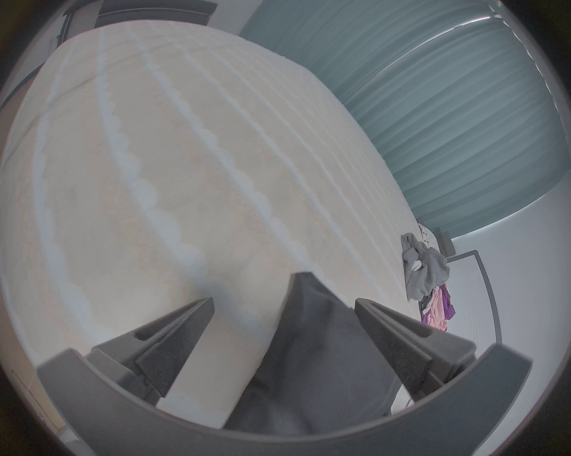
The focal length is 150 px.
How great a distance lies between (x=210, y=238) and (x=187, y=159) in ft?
0.23

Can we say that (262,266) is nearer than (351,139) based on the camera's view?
Yes

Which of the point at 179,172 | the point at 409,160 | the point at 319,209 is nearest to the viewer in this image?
the point at 179,172

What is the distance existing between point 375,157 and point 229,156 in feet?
2.72

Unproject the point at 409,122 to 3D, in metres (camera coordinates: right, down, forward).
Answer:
(1.020, -0.871, 0.883)

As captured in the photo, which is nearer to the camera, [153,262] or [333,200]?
[153,262]

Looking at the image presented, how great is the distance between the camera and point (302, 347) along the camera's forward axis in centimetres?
10.1

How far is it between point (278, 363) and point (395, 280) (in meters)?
0.32

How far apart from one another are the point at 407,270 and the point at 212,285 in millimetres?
463

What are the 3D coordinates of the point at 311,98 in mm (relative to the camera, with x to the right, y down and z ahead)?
(86, -417, 401)

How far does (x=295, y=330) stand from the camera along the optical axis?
0.353 ft

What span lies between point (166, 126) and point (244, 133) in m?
0.09

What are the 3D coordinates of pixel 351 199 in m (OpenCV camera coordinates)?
(0.122, -0.052, 0.266)

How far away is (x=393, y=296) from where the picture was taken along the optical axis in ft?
0.85

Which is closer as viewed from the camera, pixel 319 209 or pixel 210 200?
pixel 210 200

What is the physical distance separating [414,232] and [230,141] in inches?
37.84

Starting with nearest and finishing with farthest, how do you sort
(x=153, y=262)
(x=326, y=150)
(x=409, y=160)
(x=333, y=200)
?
(x=153, y=262), (x=333, y=200), (x=326, y=150), (x=409, y=160)

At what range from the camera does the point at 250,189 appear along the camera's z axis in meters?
0.14

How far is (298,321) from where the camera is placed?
112 mm

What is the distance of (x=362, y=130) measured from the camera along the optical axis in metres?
0.88

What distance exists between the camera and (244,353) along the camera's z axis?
8.8 cm

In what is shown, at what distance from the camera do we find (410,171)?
3.581 ft

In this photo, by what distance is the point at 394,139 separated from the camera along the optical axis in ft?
3.40
